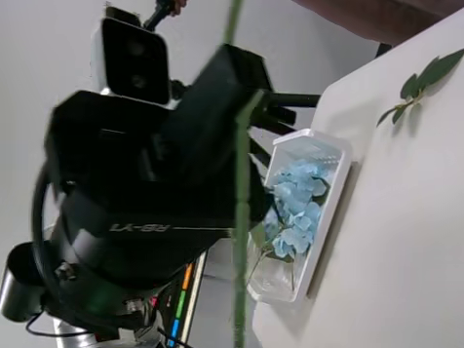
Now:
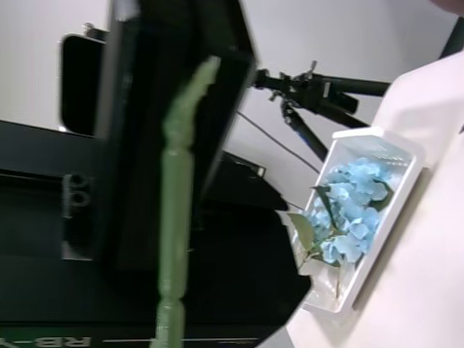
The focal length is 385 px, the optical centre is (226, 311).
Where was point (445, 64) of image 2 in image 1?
[363, 71]
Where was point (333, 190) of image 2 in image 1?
[277, 189]
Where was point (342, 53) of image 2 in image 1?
[282, 75]
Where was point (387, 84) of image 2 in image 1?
[319, 95]
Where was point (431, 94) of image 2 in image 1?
[353, 98]
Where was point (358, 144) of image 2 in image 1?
[295, 148]
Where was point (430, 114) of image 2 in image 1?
[354, 115]
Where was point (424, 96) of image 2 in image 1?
[348, 100]
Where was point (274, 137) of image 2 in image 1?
hidden
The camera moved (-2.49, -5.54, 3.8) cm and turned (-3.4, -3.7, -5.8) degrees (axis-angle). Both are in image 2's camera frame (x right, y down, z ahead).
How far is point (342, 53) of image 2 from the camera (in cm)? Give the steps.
Same point in image 1: (282, 75)
Lens distortion: small
With the camera's turn undone = (282, 75) rotated by (3.4, 3.7, 5.8) degrees = (337, 47)
Parallax in y = 47 - 53 = -6 px, too small to triangulate
Estimated depth ≈ 216.8 cm
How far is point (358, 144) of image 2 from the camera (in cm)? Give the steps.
Same point in image 1: (295, 148)
Lens distortion: small
With the camera's turn undone = (295, 148) rotated by (3.4, 3.7, 5.8) degrees = (341, 127)
Parallax in x = 341 - 358 = -17 px
Pixels from centre = 341 - 226 = 115 px
Depth = (focal length * move right - pixels from centre * move ahead) / parallax = (385 * (-2.49) - 115 * 3.8) / (-17) = (-958.65 - 437) / (-17) = -1395.65 / (-17) = 82.1 cm
